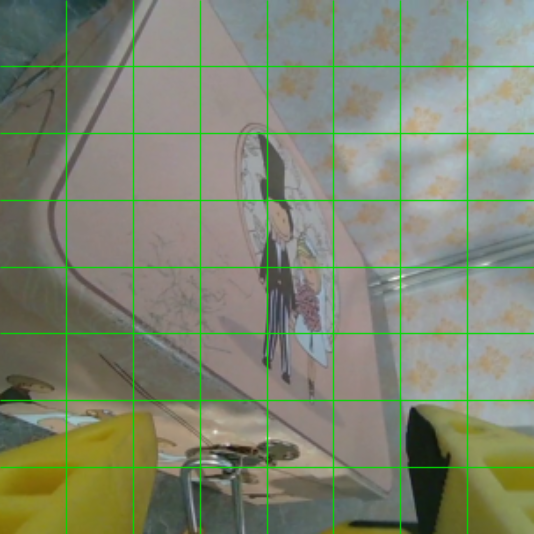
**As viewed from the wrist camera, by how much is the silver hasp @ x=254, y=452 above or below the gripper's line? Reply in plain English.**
6.3 cm down in the wrist view.

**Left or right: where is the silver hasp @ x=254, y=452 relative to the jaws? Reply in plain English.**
Left, judging by the image.

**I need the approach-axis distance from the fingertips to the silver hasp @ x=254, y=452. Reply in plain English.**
Around 4.9 cm to go.

